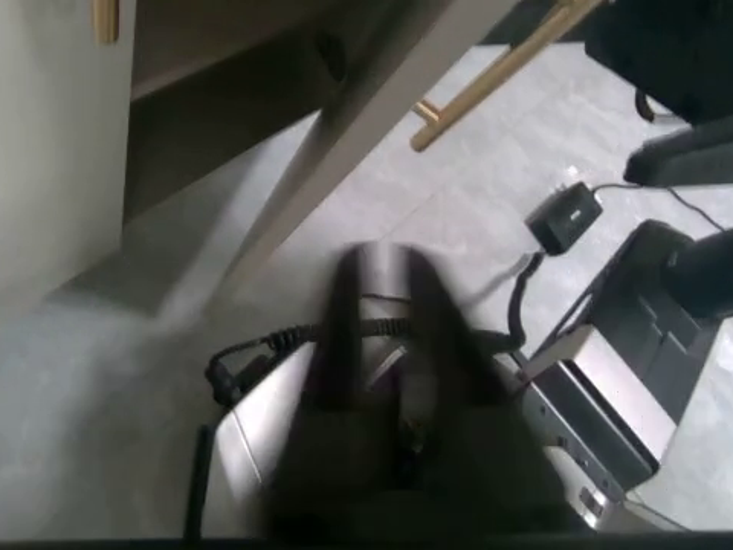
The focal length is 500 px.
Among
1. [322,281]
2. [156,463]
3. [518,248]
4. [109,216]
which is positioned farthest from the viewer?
[518,248]

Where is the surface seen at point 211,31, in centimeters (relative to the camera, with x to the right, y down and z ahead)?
(-14.5, -22.7, 45.5)

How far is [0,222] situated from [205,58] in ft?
0.732

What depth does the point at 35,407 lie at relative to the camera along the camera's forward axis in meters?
0.637

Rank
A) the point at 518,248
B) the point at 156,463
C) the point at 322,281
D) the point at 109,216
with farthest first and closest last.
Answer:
the point at 518,248, the point at 322,281, the point at 156,463, the point at 109,216

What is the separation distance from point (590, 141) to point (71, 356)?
1341 mm

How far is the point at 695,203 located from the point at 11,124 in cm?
172.0

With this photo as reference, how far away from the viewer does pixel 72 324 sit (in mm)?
685

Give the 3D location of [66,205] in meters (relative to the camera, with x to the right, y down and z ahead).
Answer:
(-0.275, -0.064, 0.441)

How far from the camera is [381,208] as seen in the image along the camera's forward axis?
99.2 cm

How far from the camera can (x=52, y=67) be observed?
0.283 m

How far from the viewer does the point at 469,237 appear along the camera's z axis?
1075mm

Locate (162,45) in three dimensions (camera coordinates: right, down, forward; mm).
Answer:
(-178, -201, 425)

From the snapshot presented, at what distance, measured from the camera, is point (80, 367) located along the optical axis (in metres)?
0.676

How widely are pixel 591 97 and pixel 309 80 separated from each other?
0.983m

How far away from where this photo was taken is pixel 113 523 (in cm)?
64.5

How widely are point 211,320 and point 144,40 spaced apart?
45.9 cm

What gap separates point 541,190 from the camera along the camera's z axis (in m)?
1.229

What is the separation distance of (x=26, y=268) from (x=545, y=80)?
1306 mm

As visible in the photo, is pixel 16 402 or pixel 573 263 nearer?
pixel 16 402

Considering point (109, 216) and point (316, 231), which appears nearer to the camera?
point (109, 216)

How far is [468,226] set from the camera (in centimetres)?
108.0
